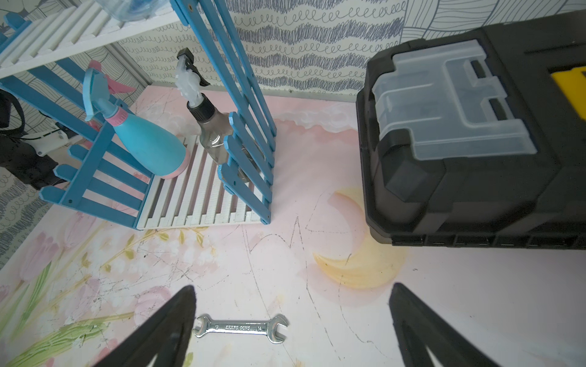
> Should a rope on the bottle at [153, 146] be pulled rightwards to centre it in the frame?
Yes.
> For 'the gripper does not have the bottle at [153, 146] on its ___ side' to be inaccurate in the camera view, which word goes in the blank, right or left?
Left.
